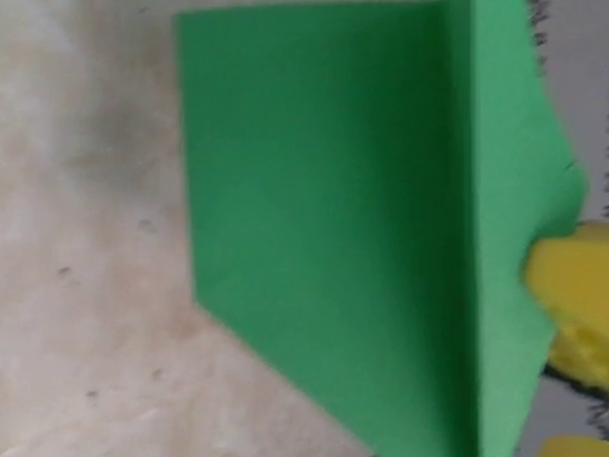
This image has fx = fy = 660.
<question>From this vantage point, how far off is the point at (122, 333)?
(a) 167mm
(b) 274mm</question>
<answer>b</answer>
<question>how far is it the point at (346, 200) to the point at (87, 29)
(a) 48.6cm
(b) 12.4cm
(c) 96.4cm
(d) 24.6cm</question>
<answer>b</answer>
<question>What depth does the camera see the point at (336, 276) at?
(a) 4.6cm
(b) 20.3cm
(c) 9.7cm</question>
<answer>b</answer>
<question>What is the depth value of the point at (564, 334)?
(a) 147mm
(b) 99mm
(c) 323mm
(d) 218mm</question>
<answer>d</answer>
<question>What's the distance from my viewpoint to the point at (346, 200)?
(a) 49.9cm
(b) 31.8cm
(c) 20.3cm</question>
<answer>c</answer>
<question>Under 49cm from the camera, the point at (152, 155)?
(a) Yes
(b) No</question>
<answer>a</answer>
